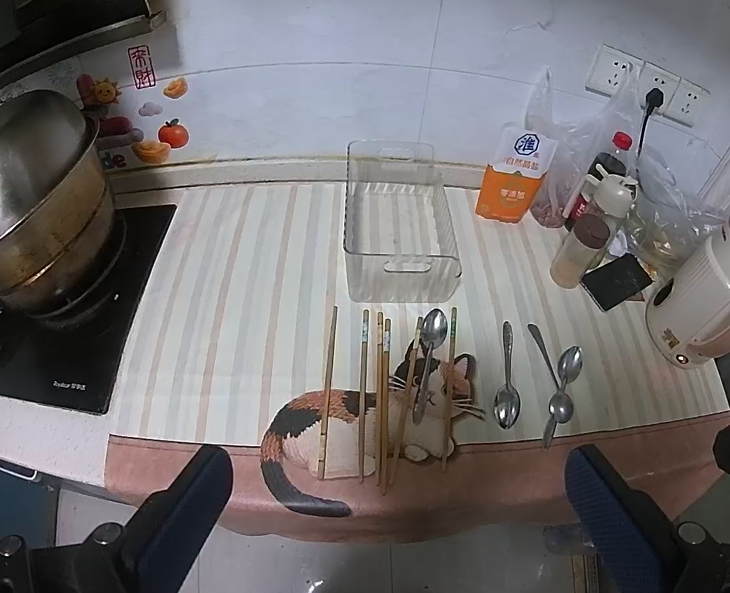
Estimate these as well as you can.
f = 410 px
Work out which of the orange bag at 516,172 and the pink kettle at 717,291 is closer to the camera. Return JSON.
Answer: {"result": "pink kettle"}
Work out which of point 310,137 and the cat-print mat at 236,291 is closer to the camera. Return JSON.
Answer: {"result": "cat-print mat at 236,291"}
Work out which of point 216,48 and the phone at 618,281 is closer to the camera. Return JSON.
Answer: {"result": "point 216,48"}
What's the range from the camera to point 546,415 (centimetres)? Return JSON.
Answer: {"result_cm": 48.1}
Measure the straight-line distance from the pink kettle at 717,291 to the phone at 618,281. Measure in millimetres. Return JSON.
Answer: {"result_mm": 210}
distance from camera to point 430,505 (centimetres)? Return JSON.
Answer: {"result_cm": 41.6}
